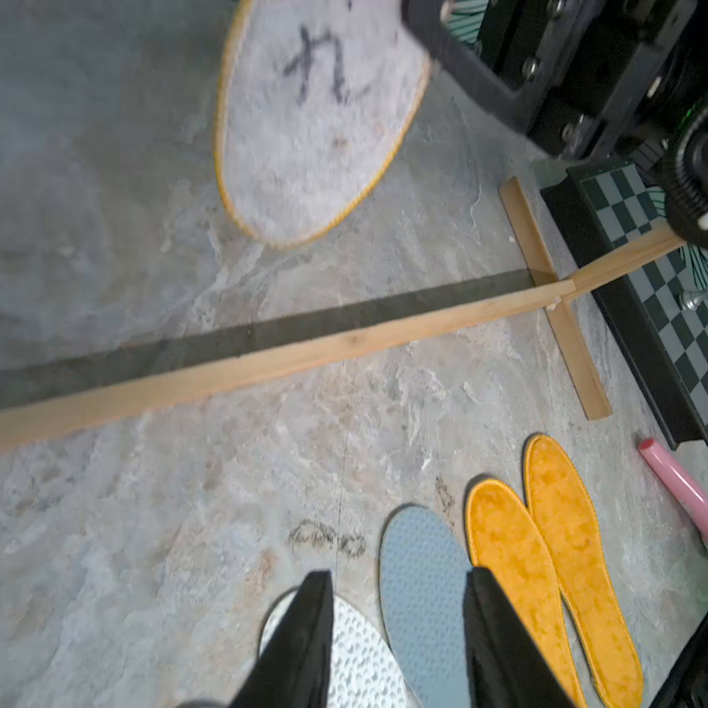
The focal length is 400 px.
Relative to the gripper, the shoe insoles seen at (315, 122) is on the left.
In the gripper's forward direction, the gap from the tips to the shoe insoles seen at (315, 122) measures 12.8 centimeters.
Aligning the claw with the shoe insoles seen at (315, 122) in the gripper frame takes 3.4 centimeters to the left and 9.7 centimeters up.
